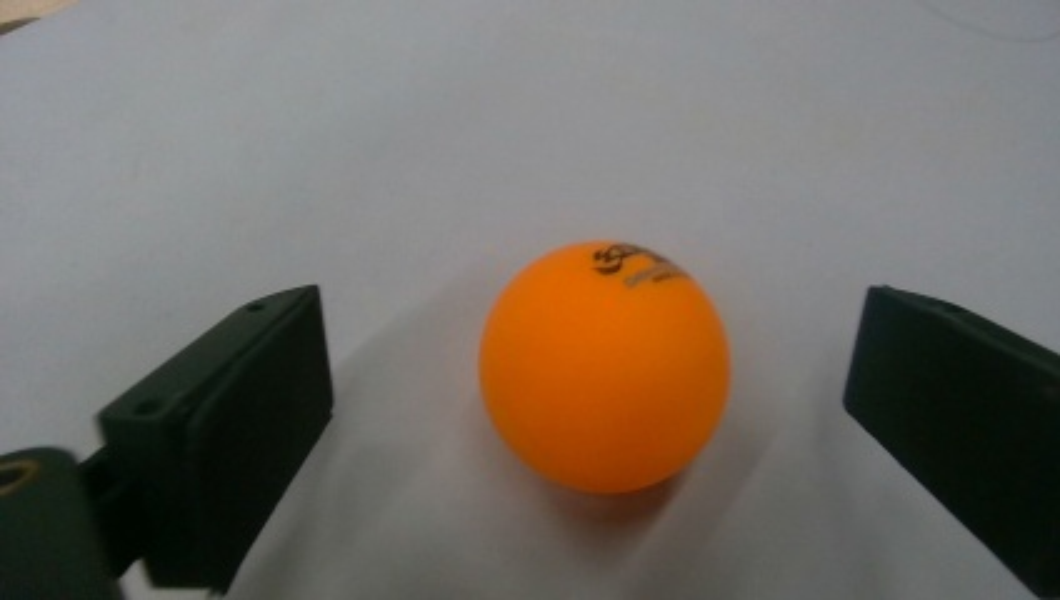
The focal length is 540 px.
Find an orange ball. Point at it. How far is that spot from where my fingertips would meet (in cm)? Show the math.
Where the fingertips would meet: pixel (579, 331), depth ≈ 11.2 cm
Orange ball: pixel (603, 366), depth ≈ 7.4 cm
Forward = object depth − fingertip depth = 7.4 − 11.2 = -3.8 cm
Right of the fingertips ≈ 0.0 cm
Down from the fingertips ≈ 0.3 cm
Distance = √(forward² + right² + down²) = √((-3.8)² + 0.0² + 0.3²) = 3.8 cm
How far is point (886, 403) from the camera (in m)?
0.082
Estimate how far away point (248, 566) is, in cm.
8.9
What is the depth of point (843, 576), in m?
0.094
